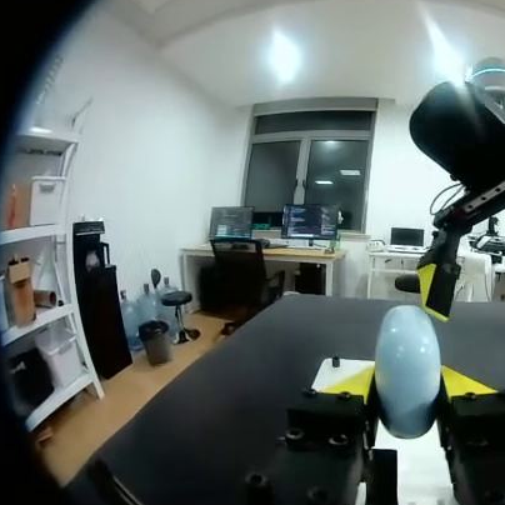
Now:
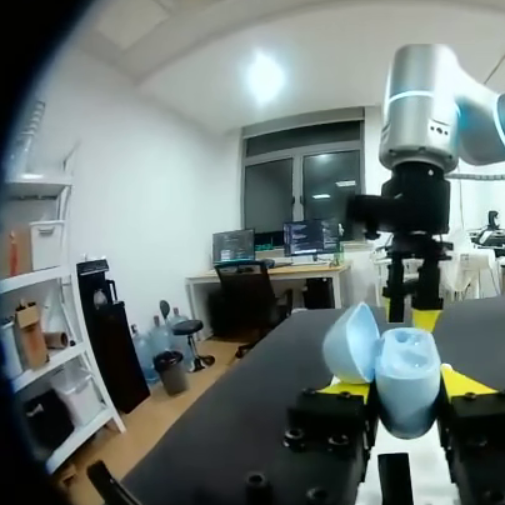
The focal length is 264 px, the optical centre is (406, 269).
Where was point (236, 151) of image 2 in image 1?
[245, 128]
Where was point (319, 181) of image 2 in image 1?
[323, 167]
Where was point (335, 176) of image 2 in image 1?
[340, 164]
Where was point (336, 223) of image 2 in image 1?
[336, 210]
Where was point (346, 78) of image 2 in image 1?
[365, 67]
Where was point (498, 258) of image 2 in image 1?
[493, 264]
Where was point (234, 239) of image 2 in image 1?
[232, 215]
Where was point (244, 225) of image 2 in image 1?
[244, 202]
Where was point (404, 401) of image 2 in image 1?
moved
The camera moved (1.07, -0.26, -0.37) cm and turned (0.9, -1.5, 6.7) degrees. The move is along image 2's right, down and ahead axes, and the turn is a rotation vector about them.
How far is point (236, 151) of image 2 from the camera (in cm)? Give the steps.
In image 1: (245, 128)
Lens distortion: too large to triangulate
Estimated depth ≈ 263.7 cm
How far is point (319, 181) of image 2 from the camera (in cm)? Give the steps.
In image 1: (323, 167)
Lens distortion: too large to triangulate
Estimated depth ≈ 281.3 cm
